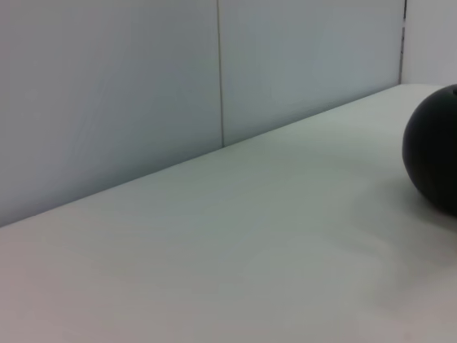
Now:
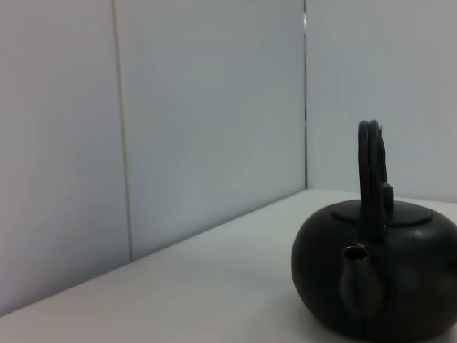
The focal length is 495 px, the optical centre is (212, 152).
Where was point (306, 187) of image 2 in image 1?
[400, 82]
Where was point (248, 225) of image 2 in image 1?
[340, 116]
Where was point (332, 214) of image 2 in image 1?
[456, 92]
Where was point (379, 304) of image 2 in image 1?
out of view
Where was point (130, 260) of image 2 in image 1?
[222, 145]
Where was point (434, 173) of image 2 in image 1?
out of view
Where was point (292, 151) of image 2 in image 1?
[389, 42]
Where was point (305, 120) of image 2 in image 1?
[406, 6]
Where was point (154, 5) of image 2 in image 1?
out of view
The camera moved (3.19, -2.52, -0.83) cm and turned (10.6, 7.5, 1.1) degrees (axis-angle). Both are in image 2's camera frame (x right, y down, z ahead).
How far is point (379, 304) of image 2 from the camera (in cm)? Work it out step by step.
Same point in image 1: out of view, so can't triangulate
Estimated depth: about 32.9 cm
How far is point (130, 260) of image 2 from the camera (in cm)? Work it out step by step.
Same point in image 1: (222, 145)
Lens distortion: small
Corrected for the turn = (222, 145) rotated by (-10.6, -7.5, -1.1) degrees = (157, 238)
Disparity in x = 157 - 130 = 27 px
Pixels from centre = 157 - 212 = -55 px
Depth = (focal length * move right - pixels from centre * move ahead) / disparity = (495 * 3.19 - (-55) * (-0.83)) / 27 = (1579.05 - 45.65) / 27 = 1533.4 / 27 = 56.8 cm
